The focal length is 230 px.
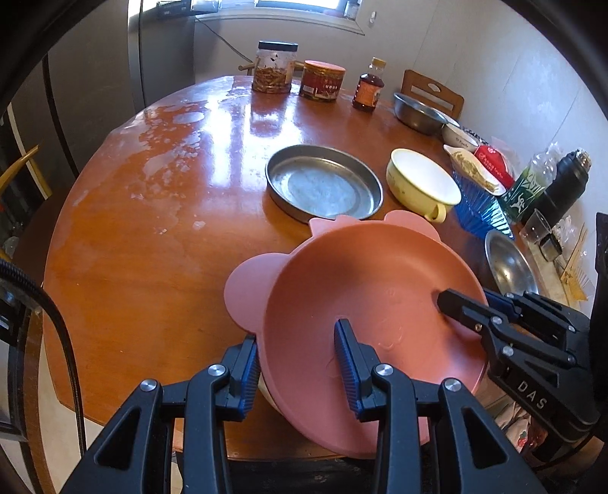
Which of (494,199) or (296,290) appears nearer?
(296,290)

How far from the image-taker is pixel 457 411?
0.050 metres

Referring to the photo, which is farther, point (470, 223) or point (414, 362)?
point (470, 223)

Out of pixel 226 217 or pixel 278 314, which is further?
pixel 226 217

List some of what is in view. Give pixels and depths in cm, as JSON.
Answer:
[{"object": "round wooden table", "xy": [171, 228], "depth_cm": 20.2}, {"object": "deep steel bowl", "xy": [418, 110], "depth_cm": 42.6}, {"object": "handle", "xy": [440, 212], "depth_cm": 23.6}, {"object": "bottle", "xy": [369, 87], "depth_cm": 41.8}, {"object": "round steel tray", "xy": [323, 186], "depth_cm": 26.9}]

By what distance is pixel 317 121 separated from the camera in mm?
381

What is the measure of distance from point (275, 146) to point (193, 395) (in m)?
0.324

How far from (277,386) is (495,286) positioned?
0.815 ft

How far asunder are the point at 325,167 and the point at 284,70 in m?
0.348

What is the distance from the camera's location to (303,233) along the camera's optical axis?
0.742 ft

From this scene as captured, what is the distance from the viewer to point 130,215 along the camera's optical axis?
201mm

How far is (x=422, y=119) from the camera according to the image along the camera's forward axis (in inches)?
17.60

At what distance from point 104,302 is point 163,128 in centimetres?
31.8

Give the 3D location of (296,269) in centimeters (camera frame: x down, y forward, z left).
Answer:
(0.2, 13.0, 0.3)

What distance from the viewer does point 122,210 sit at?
0.662ft

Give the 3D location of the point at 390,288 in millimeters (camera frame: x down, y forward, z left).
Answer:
(16, 156, -63)

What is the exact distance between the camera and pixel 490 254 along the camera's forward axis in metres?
0.209

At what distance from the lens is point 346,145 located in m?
0.346
